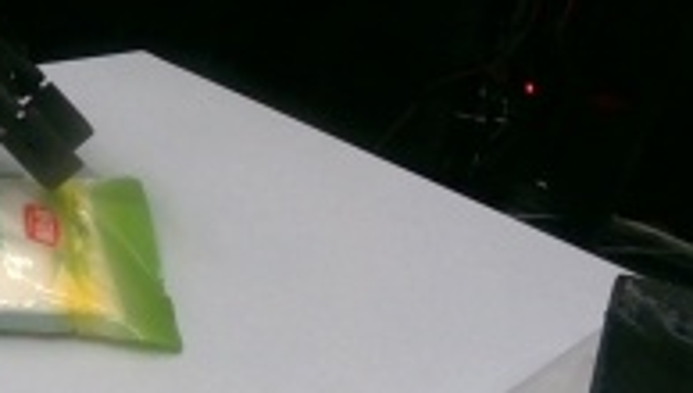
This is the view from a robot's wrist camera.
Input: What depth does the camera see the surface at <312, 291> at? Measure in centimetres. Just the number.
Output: 42.2
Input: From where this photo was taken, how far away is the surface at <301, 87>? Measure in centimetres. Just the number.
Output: 168.2
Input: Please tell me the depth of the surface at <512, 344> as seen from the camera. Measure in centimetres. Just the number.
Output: 41.7
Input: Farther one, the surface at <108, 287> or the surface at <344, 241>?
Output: surface at <344, 241>
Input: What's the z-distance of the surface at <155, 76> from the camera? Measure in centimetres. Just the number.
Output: 69.6
